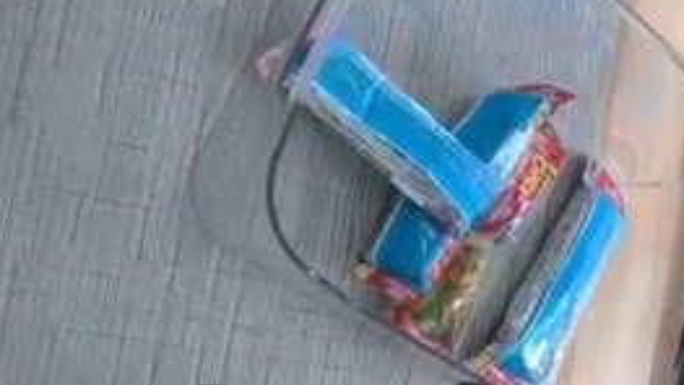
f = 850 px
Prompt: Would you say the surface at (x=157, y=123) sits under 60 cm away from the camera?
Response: Yes.

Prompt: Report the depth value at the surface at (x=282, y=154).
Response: About 38 cm from the camera.

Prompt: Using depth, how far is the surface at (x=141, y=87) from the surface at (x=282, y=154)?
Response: They're about 7 cm apart.

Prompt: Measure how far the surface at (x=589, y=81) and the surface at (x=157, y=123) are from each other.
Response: Approximately 24 cm.

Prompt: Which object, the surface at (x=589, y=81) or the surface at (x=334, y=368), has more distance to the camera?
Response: the surface at (x=589, y=81)

